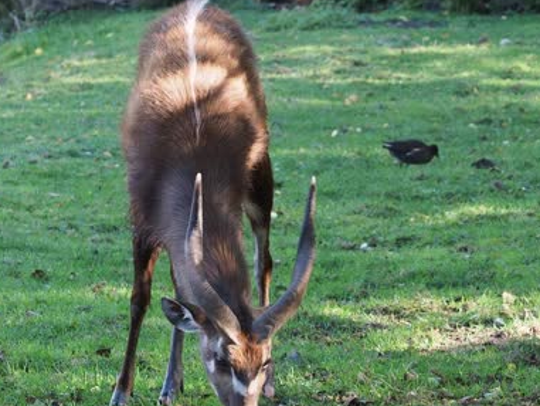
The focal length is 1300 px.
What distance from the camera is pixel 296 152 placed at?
1517 cm

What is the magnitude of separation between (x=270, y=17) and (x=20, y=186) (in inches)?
557

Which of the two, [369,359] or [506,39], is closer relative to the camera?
[369,359]

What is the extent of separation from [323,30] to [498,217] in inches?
536

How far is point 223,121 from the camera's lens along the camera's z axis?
310 inches

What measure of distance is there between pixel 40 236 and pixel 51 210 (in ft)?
3.62

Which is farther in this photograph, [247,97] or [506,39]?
[506,39]

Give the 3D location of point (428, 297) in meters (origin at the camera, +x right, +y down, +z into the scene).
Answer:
(1.18, 0.70, 9.56)

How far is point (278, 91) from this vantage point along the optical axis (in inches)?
749

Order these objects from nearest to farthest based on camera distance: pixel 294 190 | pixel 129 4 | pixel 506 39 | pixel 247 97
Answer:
pixel 247 97 → pixel 294 190 → pixel 506 39 → pixel 129 4

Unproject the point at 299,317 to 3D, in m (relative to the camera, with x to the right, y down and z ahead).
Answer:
(0.21, 0.81, 9.18)

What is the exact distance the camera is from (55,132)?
56.2 feet

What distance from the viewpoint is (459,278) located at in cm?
1001

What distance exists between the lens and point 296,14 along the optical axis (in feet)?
88.8

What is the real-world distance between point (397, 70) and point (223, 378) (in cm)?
1393

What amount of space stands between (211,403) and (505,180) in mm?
6706

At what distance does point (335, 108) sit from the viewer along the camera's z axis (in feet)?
57.7

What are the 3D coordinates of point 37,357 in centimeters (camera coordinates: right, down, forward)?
(-148, 98, 829)

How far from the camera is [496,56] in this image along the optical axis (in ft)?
67.3

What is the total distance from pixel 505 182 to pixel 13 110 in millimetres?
8762

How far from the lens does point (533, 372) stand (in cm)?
773

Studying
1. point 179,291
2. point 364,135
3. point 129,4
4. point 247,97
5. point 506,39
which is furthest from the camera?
point 129,4

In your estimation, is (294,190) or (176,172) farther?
(294,190)
